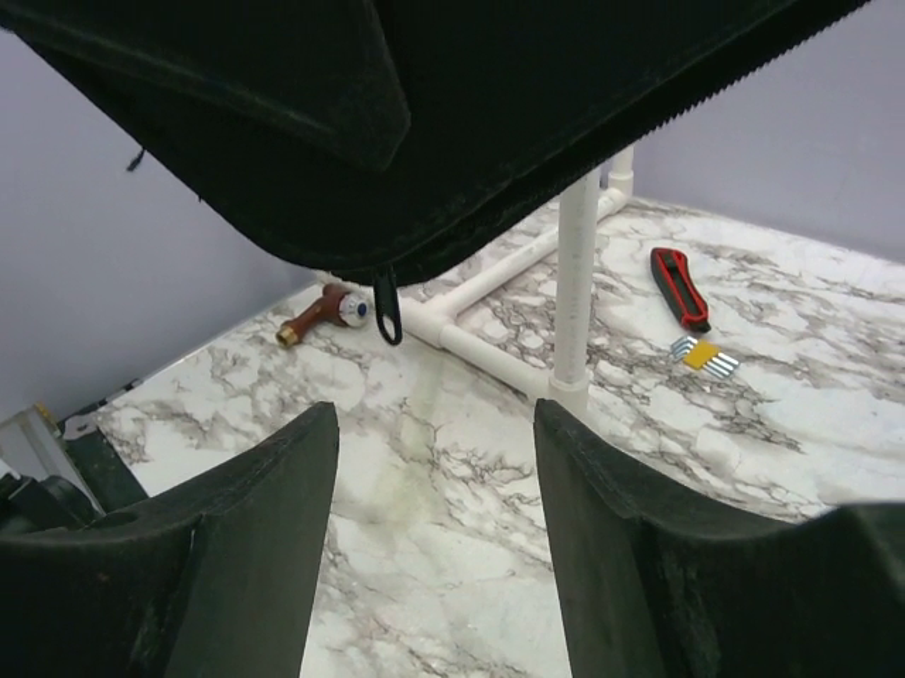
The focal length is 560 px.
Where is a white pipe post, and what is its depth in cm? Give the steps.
Pixel: (570, 380)
Edge pixels: (558, 291), (592, 293)
Size in the image = sqrt((592 - 558)**2 + (293 - 291)**2) = 34 px
Physical size ~ 2.5 cm
Distance = focal length * physical size / size in the image = 560 * 2.5 / 34 = 41.2 cm
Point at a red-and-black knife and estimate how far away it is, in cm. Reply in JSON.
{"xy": [668, 262], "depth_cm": 62.9}
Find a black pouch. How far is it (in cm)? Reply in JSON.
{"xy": [369, 137], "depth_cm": 10.2}
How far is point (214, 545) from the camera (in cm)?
7.3
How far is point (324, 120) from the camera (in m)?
0.098
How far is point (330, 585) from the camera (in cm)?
39.6
